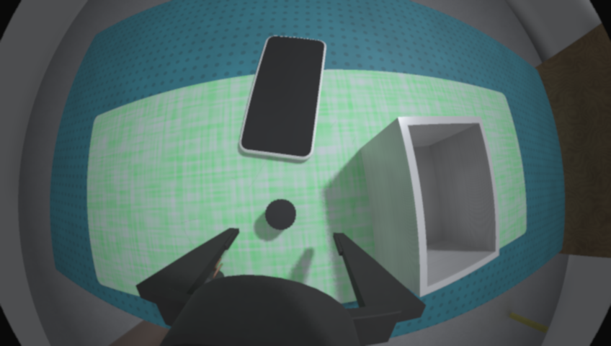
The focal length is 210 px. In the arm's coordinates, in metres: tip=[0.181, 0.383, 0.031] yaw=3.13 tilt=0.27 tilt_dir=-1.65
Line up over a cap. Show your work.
Cap: at (280, 214)
Spot straight below the gripper: (287, 227)
Offset right in the image ≈ -0.005 m
Offset up in the image ≈ 0.014 m
Image right, in the arm's axes = (cos(yaw), sin(yaw)) = (cos(3.13), sin(3.13)) = (-1.000, 0.012)
Image up, in the arm's axes = (-sin(yaw), cos(yaw)) = (-0.012, -1.000)
Move = offset right × image right + offset up × image up = -0.005 × (-1.000, 0.012) + 0.014 × (-0.012, -1.000) = (0.005, -0.014) m
New position = tip + move = (0.181, 0.383) + (0.005, -0.014) = (0.186, 0.369) m
Length of the move = √(0.005² + (-0.014)²) = 0.015 m
Already lined up (within 0.02 m)? 0.015 < 0.02, so yes
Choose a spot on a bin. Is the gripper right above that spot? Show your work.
Bin: at (444, 196)
Spot straight below the gripper: (287, 227)
Offset right in the image ≈ 0.164 m
Offset up in the image ≈ 0.031 m
Image right, in the arm's axes = (cos(yaw), sin(yaw)) = (cos(3.13), sin(3.13)) = (-1.000, 0.012)
Image up, in the arm's axes = (-sin(yaw), cos(yaw)) = (-0.012, -1.000)
Move = offset right × image right + offset up × image up = 0.164 × (-1.000, 0.012) + 0.031 × (-0.012, -1.000) = (-0.164, -0.029) m
New position = tip + move = (0.181, 0.383) + (-0.164, -0.029) = (0.017, 0.354) m
Length of the move = √((-0.164)² + (-0.029)²) = 0.167 m
Lined up (within 0.02 m)? 0.167 ≥ 0.02, so no
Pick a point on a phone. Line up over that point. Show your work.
Phone: at (284, 99)
Spot straight below the gripper: (287, 227)
Offset right in the image ≈ -0.008 m
Offset up in the image ≈ 0.124 m
Image right, in the arm's axes = (cos(yaw), sin(yaw)) = (cos(3.13), sin(3.13)) = (-1.000, 0.012)
Image up, in the arm's axes = (-sin(yaw), cos(yaw)) = (-0.012, -1.000)
Move = offset right × image right + offset up × image up = -0.008 × (-1.000, 0.012) + 0.124 × (-0.012, -1.000) = (0.007, -0.124) m
New position = tip + move = (0.181, 0.383) + (0.007, -0.124) = (0.188, 0.259) m
Length of the move = √(0.007² + (-0.124)²) = 0.124 m
Already lined up (within 0.02 m)? 0.124 ≥ 0.02, so no
